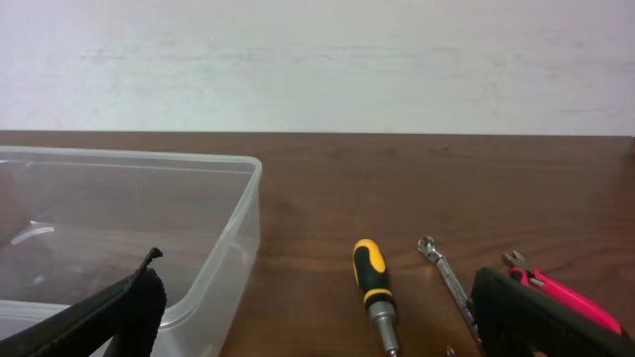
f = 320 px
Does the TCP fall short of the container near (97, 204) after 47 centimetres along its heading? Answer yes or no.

No.

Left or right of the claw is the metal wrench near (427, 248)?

The answer is right.

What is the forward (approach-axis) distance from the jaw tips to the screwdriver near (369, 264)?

0.159 metres along the approach axis.

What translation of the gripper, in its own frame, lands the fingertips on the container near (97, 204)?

Using the gripper's own axes, the move from the fingertips to the container near (97, 204) is 0.231 metres to the left, 0.095 metres down and 0.221 metres forward.

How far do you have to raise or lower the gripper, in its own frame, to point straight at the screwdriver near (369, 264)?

The up/down offset of the screwdriver near (369, 264) from the tool axis, in the gripper's own frame, is 0.120 metres down.

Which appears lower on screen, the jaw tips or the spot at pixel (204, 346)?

In the picture, the spot at pixel (204, 346) appears lower than the jaw tips.

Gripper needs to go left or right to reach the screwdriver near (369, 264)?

Pretty sure it's right.

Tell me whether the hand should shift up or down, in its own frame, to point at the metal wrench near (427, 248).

For pointing at the metal wrench near (427, 248), the required vertical shift in gripper coordinates is down.

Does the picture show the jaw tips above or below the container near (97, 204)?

The jaw tips appear below the container near (97, 204) in the picture.

